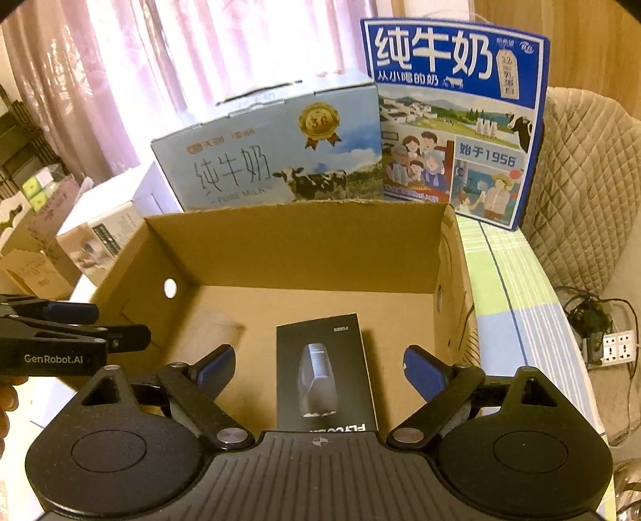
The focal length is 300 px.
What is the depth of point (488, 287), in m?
0.314
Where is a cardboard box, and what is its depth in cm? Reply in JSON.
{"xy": [248, 270], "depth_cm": 34.2}
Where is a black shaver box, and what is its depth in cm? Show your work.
Position in the image: (323, 386)
Edge pixels: (277, 376), (368, 371)
Size in pixels = sqrt((368 - 277)**2 + (376 - 371)**2) = 91 px
Physical size ~ 7.7 cm
Distance = focal length * physical size / size in pixels = 300 * 7.7 / 91 = 25.4 cm
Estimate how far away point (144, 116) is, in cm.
105.6
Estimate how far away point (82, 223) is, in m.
0.341
